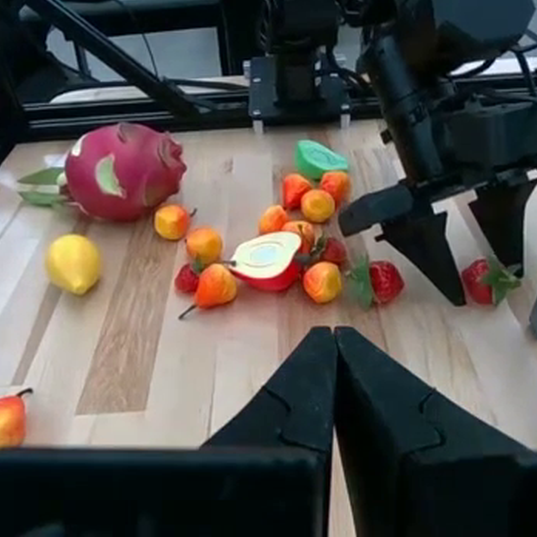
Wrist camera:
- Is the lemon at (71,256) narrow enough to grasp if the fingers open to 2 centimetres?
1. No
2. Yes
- 1
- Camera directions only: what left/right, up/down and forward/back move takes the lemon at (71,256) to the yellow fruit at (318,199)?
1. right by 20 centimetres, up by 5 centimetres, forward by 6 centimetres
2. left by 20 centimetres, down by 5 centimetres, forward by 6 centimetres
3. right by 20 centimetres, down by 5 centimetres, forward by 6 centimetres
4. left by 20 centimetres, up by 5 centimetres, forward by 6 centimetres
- 1
